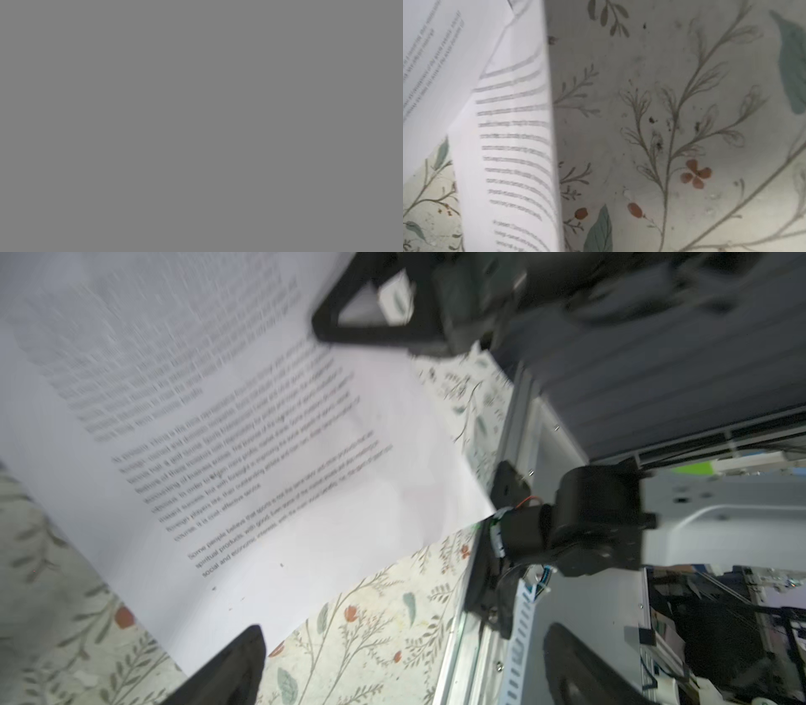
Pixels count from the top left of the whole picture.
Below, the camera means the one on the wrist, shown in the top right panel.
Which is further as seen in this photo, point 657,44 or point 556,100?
point 556,100

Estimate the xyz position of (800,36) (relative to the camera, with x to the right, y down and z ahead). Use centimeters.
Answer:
(6.6, -2.8, 12.8)

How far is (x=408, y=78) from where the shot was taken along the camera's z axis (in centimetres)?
23.0

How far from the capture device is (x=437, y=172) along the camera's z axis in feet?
0.743

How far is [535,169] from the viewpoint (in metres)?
0.187

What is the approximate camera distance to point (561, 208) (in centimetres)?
18.1

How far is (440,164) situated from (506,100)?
0.077 metres

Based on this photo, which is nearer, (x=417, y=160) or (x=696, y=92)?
(x=696, y=92)

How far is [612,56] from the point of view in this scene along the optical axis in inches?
6.29

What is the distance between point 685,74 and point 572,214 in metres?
0.087

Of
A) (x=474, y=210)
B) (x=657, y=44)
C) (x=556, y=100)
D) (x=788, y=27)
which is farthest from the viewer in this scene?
(x=474, y=210)

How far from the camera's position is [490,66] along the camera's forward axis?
19.4 cm

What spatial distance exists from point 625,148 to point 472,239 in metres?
0.130

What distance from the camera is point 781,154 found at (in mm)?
132

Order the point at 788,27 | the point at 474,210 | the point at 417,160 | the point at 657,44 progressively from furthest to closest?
the point at 417,160 → the point at 474,210 → the point at 657,44 → the point at 788,27

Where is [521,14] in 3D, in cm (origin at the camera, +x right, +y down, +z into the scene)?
(-4.4, -5.3, 18.1)

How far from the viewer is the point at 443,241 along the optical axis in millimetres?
233

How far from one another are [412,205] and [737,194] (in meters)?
0.230

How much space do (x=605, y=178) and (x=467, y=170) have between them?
0.100 meters

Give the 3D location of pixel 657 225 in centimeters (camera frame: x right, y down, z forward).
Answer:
(2.4, 4.4, 15.6)

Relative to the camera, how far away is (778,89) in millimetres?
131

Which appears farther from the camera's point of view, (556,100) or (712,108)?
(556,100)

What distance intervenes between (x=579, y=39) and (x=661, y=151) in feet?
0.206
